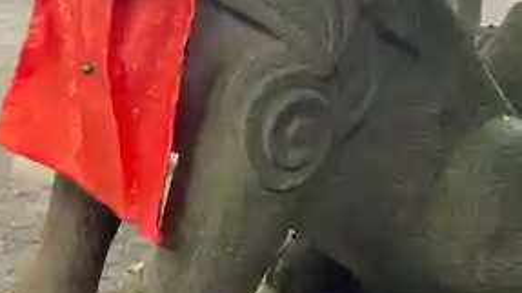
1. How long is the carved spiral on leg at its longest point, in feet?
It measures roughly 0.4 ft.
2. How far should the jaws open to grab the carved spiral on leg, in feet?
0.3 ft
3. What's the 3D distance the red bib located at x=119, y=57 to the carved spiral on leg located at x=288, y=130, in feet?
They're about 0.7 ft apart.
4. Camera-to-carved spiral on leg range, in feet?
The carved spiral on leg sits about 5.7 ft away.
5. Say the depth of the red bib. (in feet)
Estimated at 6.0 ft.
